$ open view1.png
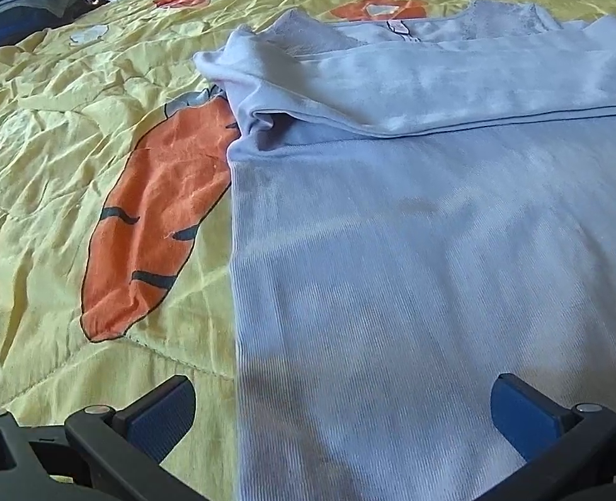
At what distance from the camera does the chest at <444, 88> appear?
About 269mm.
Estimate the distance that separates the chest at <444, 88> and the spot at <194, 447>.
About 239mm.
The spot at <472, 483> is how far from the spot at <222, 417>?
About 88mm.
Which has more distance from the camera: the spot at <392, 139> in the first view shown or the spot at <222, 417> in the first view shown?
The spot at <392, 139> in the first view shown.
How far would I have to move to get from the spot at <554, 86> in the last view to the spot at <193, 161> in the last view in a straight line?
About 231mm.
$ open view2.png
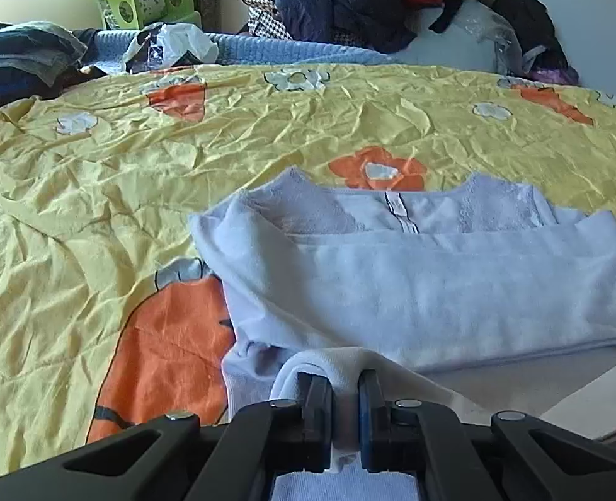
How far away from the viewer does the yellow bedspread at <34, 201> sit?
About 383mm.
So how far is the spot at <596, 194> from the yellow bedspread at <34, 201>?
About 565mm.
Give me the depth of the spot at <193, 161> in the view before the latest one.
About 268mm.
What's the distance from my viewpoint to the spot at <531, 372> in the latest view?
About 256mm.
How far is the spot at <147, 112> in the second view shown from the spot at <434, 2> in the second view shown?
About 1377mm.
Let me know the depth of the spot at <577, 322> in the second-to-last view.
About 150mm.
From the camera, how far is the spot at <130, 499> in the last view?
About 62mm.
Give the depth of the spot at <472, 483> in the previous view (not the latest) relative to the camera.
About 123mm.
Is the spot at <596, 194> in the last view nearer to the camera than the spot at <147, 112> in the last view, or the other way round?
The spot at <596, 194> in the last view.
